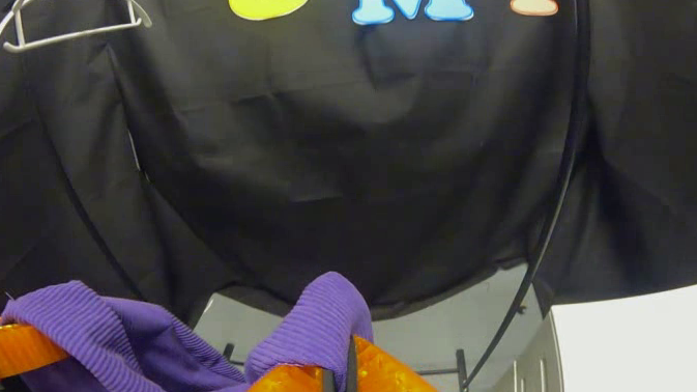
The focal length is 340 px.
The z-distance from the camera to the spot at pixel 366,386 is 95 mm.
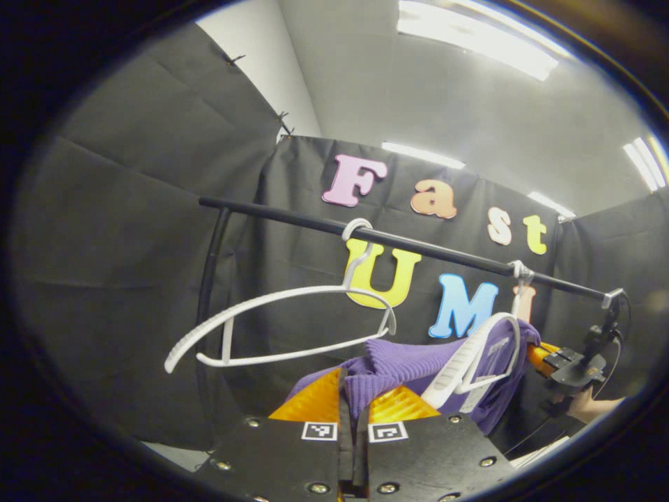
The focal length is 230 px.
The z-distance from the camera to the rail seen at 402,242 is 266 mm.
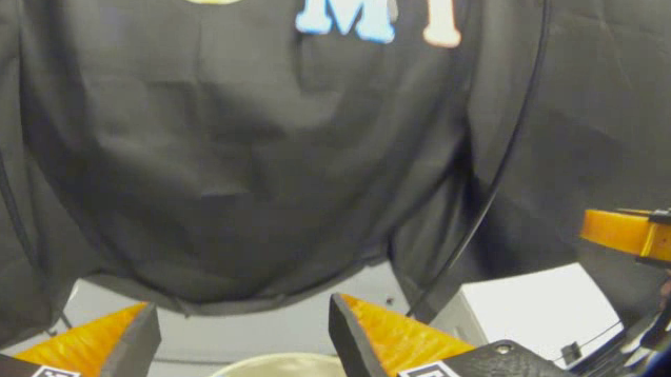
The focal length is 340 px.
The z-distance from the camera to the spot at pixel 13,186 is 643 mm.
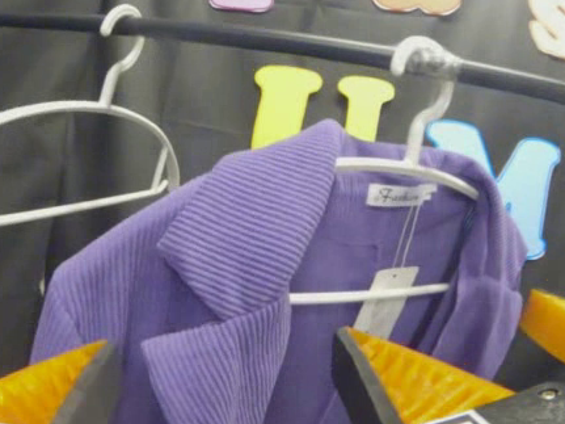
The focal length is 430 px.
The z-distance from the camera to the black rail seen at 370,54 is 269 mm.
